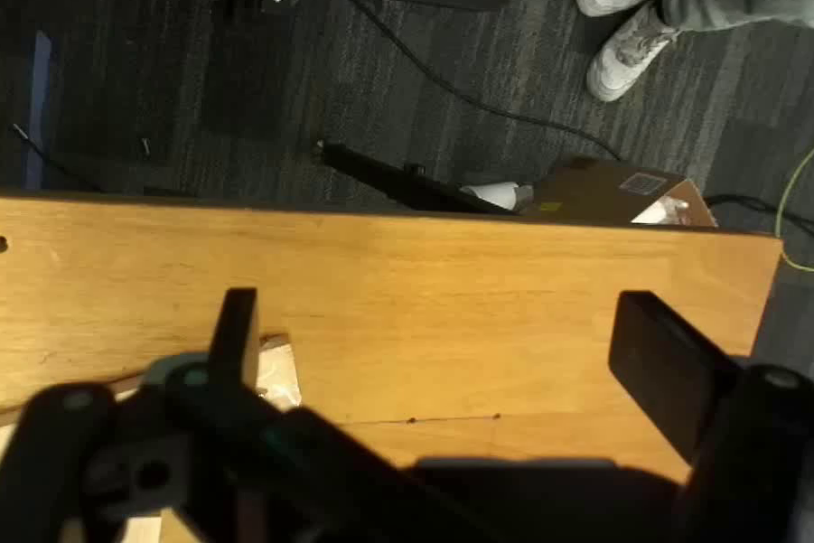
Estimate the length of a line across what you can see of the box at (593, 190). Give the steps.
Real size ≈ 35.0 cm
Edge pixels: (534, 187), (701, 196)
Size in the image = sqrt((701 - 534)^2 + (196 - 187)^2) = 167 px
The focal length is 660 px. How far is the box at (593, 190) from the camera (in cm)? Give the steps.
Depth = focal length * real size / size in the image = 660 * 35.0 / 167 = 138.3 cm
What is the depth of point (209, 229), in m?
0.379
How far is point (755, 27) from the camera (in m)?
1.548
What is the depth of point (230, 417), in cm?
10.3
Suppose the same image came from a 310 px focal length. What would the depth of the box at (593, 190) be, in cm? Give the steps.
Depth = focal length * real size / size in the image = 310 * 35.0 / 167 = 65.0 cm
